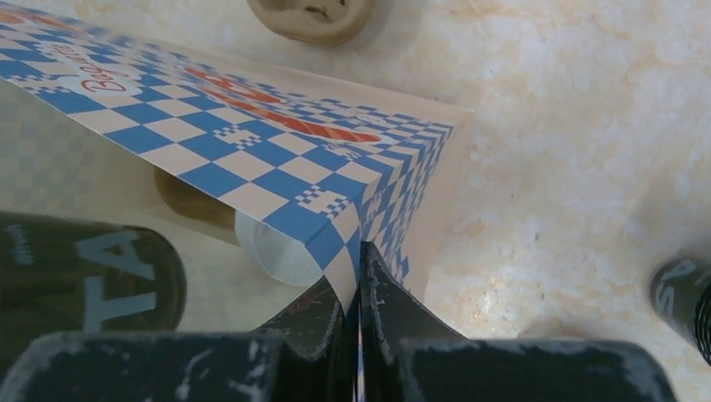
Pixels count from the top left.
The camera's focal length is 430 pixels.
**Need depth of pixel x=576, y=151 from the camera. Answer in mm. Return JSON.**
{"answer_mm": 385}

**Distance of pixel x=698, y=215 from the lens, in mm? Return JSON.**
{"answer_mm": 371}

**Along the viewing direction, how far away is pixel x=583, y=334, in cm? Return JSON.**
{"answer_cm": 39.1}

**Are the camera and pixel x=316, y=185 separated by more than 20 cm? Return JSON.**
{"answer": false}

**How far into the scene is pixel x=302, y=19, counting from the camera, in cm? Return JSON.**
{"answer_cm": 35.2}

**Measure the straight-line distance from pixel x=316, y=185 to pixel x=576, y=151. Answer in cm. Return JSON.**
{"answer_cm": 32.8}

